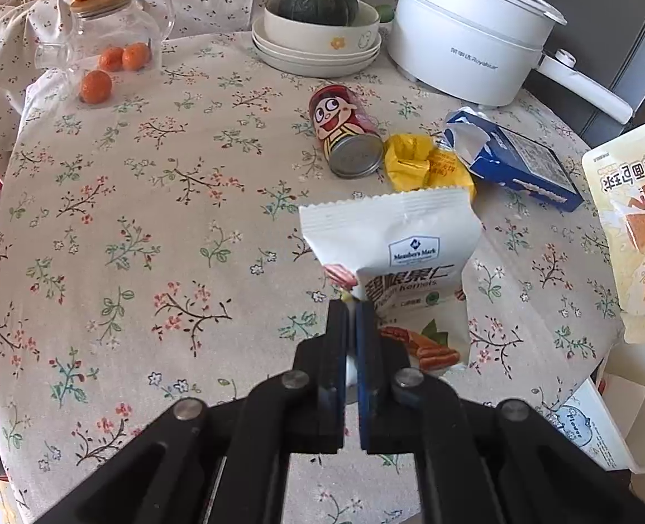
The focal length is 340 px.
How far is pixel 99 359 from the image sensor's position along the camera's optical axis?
187 mm

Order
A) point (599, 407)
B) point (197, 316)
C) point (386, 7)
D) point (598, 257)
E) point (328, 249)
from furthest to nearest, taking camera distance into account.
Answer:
point (386, 7) → point (598, 257) → point (599, 407) → point (197, 316) → point (328, 249)

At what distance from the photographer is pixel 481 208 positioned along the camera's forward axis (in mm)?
303

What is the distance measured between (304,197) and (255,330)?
0.120 m

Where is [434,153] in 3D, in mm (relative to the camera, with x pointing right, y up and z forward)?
(100, 97, 287)

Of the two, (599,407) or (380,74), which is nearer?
(599,407)

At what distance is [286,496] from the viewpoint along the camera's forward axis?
6.48 inches

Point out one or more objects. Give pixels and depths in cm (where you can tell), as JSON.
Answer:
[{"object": "white trash bin", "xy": [639, 404]}, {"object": "crumpled yellow wrapper", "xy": [427, 164], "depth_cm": 26.3}, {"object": "torn blue box", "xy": [516, 159], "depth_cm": 27.7}, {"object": "red can", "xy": [343, 131], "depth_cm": 26.5}, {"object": "dark squash", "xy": [319, 3], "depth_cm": 31.7}, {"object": "white electric pot", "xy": [472, 36], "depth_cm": 31.5}]

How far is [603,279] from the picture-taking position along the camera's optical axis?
0.275 meters

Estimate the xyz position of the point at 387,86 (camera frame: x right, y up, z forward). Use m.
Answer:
(0.080, 0.223, 0.391)

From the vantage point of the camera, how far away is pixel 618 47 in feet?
1.159

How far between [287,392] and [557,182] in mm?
351

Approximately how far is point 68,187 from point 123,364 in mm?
180

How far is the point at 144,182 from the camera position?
10.52 inches

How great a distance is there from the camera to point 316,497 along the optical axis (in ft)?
0.545

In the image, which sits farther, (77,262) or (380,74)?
(380,74)

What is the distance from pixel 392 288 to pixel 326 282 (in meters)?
0.115

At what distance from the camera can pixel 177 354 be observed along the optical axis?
0.660 feet
